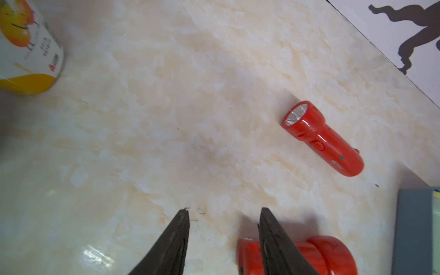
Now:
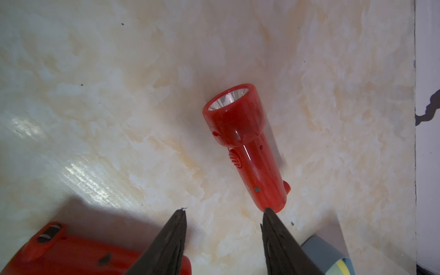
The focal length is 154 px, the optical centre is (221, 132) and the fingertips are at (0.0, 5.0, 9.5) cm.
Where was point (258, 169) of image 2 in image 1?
[333, 145]
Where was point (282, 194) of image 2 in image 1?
[358, 157]
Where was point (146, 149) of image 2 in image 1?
[265, 168]
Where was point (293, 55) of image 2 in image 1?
[305, 78]
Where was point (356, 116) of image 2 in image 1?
[362, 90]
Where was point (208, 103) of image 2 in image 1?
[283, 124]
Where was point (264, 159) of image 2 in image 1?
[333, 137]
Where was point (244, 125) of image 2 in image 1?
[314, 122]
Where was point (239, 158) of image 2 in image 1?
[320, 142]
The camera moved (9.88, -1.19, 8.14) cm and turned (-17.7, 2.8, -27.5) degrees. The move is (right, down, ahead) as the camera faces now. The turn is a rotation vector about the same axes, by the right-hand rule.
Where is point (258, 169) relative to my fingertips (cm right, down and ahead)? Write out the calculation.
Same point in image 1: (333, 145)
Lens distortion: small
Corrected for the turn = (333, 145) rotated by (17.7, -2.8, 27.5) degrees = (313, 145)
Disparity in x = 313 - 258 = 55 px
Pixels from centre = 313 - 221 = 92 px
Depth = (focal length × move right - pixels from centre × move ahead) / disparity = (154 × 9.88 - 92 × 8.14) / 55 = (1521.52 - 748.88) / 55 = 772.64 / 55 = 14.0 cm
Right of the camera ≈ 3.4 cm
Down from the camera ≈ 3.1 cm
From the fingertips = (right, down, depth) - fingertips = (3.4, 3.1, 14.0) - (0.0, 5.0, 9.5) = (3.4, -1.9, 4.5) cm
Would the fingertips close on that exact spot? no
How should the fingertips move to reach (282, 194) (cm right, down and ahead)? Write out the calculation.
Same point in image 1: (358, 157)
Lens distortion: small
Corrected for the turn = (358, 157) rotated by (17.7, -2.8, 27.5) degrees = (324, 164)
Disparity in x = 324 - 282 = 42 px
Pixels from centre = 324 - 221 = 103 px
Depth = (focal length × move right - pixels from centre × move ahead) / disparity = (154 × 9.88 - 103 × 8.14) / 42 = (1521.52 - 838.42) / 42 = 683.1 / 42 = 16.3 cm
Right of the camera ≈ 6.5 cm
Down from the camera ≈ 6.2 cm
From the fingertips = (right, down, depth) - fingertips = (6.5, 6.2, 16.3) - (0.0, 5.0, 9.5) = (6.5, 1.2, 6.8) cm
Would the fingertips close on that exact spot? no
